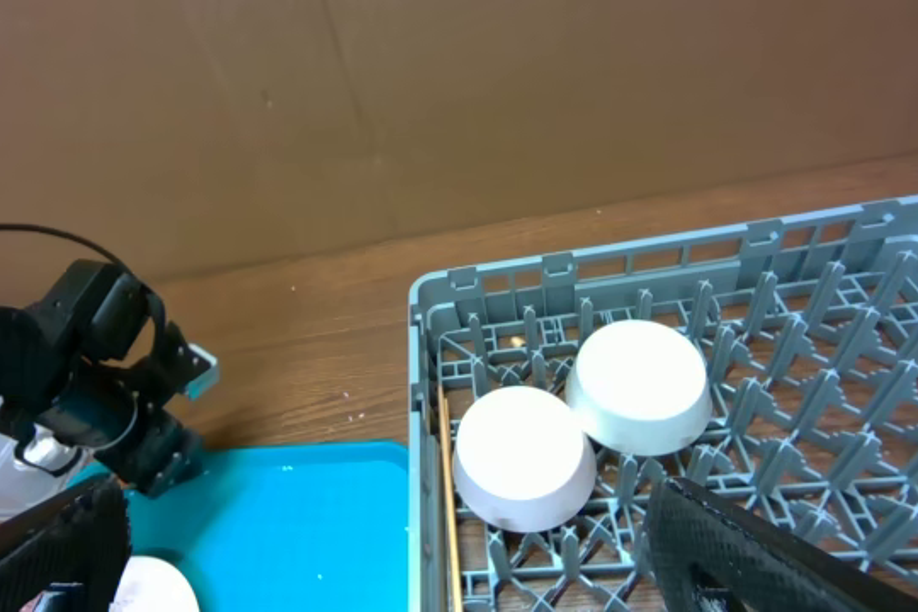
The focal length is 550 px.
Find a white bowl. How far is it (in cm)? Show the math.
Location: (522, 456)
Opposite edges: (481, 397), (558, 524)
Apparent size = sqrt((558 - 481)^2 + (524 - 397)^2) = 149 px
Real size: about 11.1 cm
Distance = focal length * real size / apparent size = 550 * 11.1 / 149 = 41.0 cm
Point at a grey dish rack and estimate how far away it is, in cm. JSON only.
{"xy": [798, 291], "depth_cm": 54.7}
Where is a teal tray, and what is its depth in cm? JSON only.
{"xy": [281, 532], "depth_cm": 53.1}
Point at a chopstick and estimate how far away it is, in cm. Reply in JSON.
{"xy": [444, 405], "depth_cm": 56.0}
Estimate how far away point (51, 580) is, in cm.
7.5
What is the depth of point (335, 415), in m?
0.610
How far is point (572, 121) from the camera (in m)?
0.641
